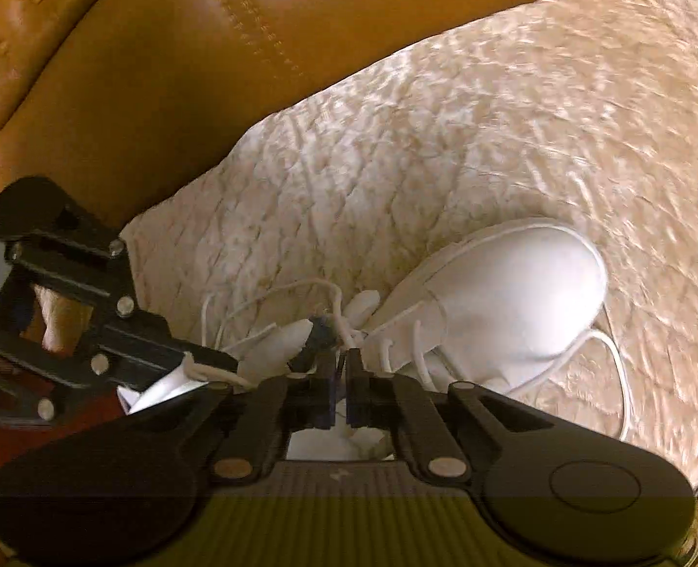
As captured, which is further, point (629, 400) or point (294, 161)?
point (294, 161)

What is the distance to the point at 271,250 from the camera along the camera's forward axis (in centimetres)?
36.9

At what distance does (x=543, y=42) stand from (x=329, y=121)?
0.261 meters

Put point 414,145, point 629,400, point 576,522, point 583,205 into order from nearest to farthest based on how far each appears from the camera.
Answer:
point 576,522 → point 629,400 → point 583,205 → point 414,145

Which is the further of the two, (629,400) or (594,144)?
(594,144)

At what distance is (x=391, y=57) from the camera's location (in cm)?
35.4

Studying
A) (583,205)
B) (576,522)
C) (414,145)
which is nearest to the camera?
(576,522)

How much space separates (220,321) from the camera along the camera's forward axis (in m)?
0.381

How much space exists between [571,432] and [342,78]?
1.366 ft

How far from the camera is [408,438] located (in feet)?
0.223

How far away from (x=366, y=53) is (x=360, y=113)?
81 millimetres

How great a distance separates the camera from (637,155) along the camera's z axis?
0.778 feet

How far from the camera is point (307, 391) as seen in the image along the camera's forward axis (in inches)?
3.96

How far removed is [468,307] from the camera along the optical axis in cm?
23.3

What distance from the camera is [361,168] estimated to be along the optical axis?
0.342 metres

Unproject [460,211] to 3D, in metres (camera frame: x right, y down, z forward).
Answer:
(0.095, -0.062, 0.296)

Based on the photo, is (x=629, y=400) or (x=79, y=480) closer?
(x=79, y=480)

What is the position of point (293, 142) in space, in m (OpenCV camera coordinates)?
(-0.061, -0.157, 0.381)

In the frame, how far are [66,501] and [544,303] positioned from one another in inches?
10.37

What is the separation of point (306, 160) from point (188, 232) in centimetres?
18.1

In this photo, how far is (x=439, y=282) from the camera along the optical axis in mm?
240

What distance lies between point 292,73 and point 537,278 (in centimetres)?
33.1

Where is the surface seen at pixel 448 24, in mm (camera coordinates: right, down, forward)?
(113, -294, 325)
